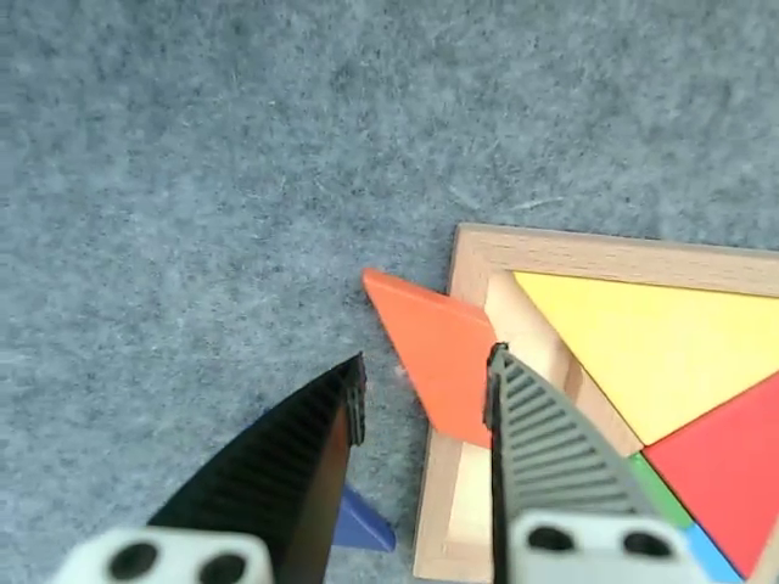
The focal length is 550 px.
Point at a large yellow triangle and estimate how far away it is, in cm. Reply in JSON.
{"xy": [645, 348], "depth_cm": 14.9}
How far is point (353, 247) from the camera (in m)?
0.15
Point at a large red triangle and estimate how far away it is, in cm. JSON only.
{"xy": [730, 469], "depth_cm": 16.4}
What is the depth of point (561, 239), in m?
0.14
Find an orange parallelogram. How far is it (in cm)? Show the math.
Position in the image: (444, 352)
Edges: (404, 369), (491, 325)
Span in pixels = √((491 − 404)² + (369 − 325)²) = 97 px
Actual span ≈ 2.7 cm
Depth = focal length × actual span / span in pixels = 550 × 2.7 / 97 = 15.3 cm
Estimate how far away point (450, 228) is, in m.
0.15
